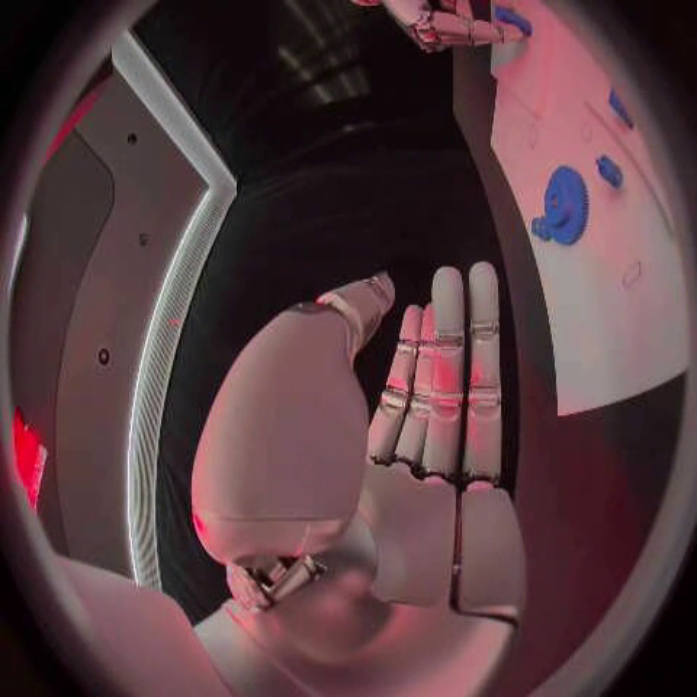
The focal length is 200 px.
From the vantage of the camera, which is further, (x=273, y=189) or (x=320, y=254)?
(x=273, y=189)

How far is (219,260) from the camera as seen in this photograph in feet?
3.38

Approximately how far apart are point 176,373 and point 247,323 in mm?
694

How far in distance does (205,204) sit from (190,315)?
0.73 m

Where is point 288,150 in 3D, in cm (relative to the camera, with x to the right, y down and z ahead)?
(-44.4, -112.2, 108.1)

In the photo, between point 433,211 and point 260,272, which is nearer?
point 433,211

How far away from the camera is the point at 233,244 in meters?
1.02

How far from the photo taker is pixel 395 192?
69.5 cm

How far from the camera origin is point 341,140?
93.0cm

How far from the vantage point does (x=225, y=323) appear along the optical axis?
2.794 feet

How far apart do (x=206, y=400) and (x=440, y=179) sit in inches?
51.09

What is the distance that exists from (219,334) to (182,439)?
0.53 metres

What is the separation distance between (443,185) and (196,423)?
140.2 centimetres

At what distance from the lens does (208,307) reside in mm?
951

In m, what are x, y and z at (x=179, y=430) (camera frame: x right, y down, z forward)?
(-0.967, 0.370, 0.819)

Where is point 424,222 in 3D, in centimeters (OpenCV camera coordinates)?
(26.0, -35.6, 61.4)

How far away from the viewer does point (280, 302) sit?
2.455 feet

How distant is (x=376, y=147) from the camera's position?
81.1 centimetres

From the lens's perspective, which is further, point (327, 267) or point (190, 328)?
point (190, 328)

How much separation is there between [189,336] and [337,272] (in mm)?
993

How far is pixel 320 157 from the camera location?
37.56 inches
